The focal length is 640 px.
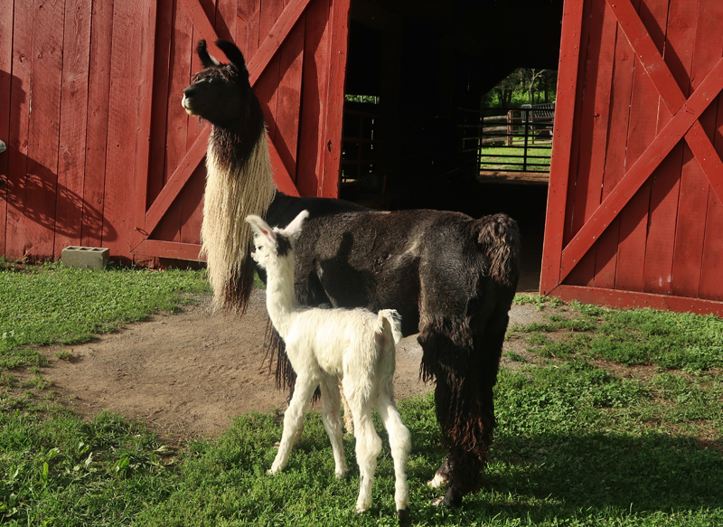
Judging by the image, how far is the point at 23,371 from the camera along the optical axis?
15.3ft

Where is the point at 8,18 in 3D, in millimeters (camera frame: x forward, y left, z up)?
(8031, 4434, 3077)

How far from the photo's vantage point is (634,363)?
524cm

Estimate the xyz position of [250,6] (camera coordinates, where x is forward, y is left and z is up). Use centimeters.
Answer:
(737, 128, 296)

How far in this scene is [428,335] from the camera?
3129mm

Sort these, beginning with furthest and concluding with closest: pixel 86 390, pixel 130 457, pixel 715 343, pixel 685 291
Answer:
pixel 685 291
pixel 715 343
pixel 86 390
pixel 130 457

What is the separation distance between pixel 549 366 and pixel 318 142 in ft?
12.2

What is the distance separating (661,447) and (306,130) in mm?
5044

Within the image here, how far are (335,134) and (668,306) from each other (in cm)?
399

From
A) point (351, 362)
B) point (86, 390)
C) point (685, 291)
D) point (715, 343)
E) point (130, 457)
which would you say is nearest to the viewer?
point (351, 362)

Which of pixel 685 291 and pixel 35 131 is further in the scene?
pixel 35 131

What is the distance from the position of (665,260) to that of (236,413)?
472cm

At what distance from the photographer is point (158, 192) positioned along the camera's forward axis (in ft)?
25.9

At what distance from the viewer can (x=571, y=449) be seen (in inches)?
152

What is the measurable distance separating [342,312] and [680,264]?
190 inches

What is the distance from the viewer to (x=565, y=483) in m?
3.50

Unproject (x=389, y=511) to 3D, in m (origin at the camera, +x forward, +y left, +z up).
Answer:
(3.12, -0.14, -1.21)

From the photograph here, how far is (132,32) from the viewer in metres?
7.75

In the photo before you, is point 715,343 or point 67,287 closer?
point 715,343

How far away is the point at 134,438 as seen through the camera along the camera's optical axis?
3.71 meters

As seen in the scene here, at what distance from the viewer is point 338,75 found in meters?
7.12

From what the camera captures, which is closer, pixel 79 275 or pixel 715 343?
pixel 715 343

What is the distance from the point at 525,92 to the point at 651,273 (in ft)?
135
